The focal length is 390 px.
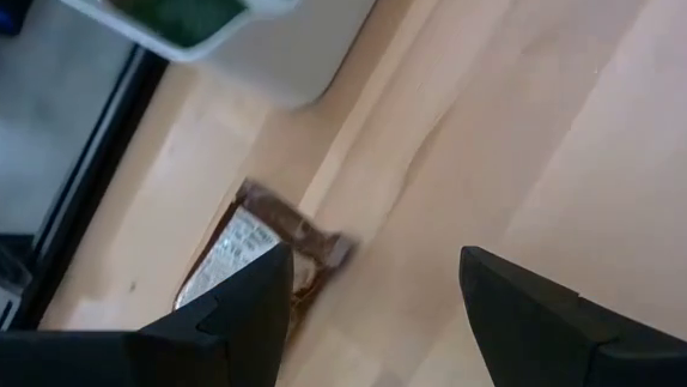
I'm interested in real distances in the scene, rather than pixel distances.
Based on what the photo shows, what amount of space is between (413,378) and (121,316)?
19.6 centimetres

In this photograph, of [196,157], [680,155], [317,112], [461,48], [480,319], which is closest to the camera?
[480,319]

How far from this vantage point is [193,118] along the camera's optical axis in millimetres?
250

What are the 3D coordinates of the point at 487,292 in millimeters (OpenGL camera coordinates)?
(33, -23, -89)

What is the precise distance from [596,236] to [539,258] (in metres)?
0.022

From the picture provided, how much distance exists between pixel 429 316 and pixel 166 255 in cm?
16.6

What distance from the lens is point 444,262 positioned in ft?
0.573

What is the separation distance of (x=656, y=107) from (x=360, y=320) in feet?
0.495

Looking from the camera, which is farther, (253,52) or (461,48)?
(461,48)

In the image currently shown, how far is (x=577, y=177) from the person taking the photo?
0.159 meters

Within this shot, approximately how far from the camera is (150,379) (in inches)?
1.55

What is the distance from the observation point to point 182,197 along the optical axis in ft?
0.800

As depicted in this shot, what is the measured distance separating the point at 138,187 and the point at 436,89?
205mm

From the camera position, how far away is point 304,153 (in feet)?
0.696

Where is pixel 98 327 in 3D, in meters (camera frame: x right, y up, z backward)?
(-0.169, -0.092, -0.259)

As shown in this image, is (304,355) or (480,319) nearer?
(480,319)

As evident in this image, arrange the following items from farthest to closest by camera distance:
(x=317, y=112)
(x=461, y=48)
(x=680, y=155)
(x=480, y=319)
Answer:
(x=317, y=112), (x=461, y=48), (x=680, y=155), (x=480, y=319)

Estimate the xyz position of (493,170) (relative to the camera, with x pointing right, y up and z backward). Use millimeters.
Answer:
(66, 10, -172)

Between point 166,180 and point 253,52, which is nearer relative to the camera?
point 253,52

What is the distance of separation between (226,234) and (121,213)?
0.108m

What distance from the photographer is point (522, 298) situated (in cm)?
7.5

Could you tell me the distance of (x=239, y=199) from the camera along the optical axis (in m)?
0.216

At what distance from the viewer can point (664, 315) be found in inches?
5.57
